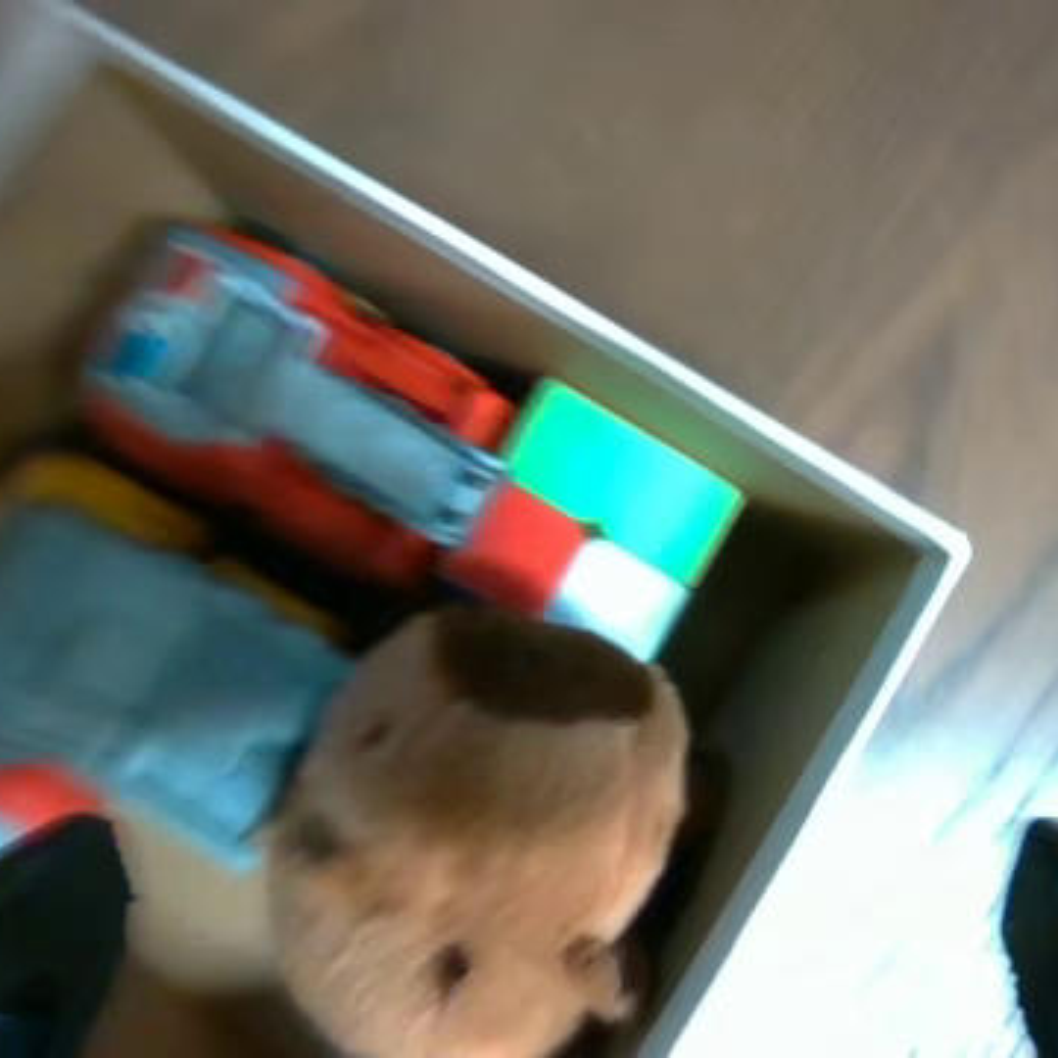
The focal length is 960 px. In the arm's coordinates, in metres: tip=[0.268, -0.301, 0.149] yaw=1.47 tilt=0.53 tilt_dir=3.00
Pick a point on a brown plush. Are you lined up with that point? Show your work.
Brown plush: at (480, 812)
Where the gripper would land: (534, 770)
Error right in the image ≈ -0.008 m
Error up in the image ≈ -0.007 m
Image right, in the arm's axes = (cos(yaw), sin(yaw)) = (cos(1.47), sin(1.47)) = (0.101, 0.995)
Image up, in the arm's axes = (-sin(yaw), cos(yaw)) = (-0.995, 0.101)
Move = error right · image right + error up · image up = -0.008 · (0.101, 0.995) + (-0.007) · (-0.995, 0.101) = (0.006, -0.009) m
Goal = tip + move = (0.268, -0.301) + (0.006, -0.009) = (0.274, -0.310) m
Distance to move = √(0.006² + (-0.009)²) = 0.011 m
Lined up (within 0.02 m)? 0.011 < 0.02, so yes
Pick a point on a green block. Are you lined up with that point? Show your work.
Green block: at (592, 465)
Where the gripper would land: (534, 770)
Error right in the image ≈ 0.012 m
Error up in the image ≈ 0.054 m
Image right, in the arm's axes = (cos(yaw), sin(yaw)) = (cos(1.47), sin(1.47)) = (0.101, 0.995)
Image up, in the arm's axes = (-sin(yaw), cos(yaw)) = (-0.995, 0.101)
Move = error right · image right + error up · image up = 0.012 · (0.101, 0.995) + 0.054 · (-0.995, 0.101) = (-0.053, 0.017) m
Goal = tip + move = (0.268, -0.301) + (-0.053, 0.017) = (0.215, -0.284) m
Distance to move = √((-0.053)² + 0.017²) = 0.056 m
Lined up (within 0.02 m)? 0.056 ≥ 0.02, so no
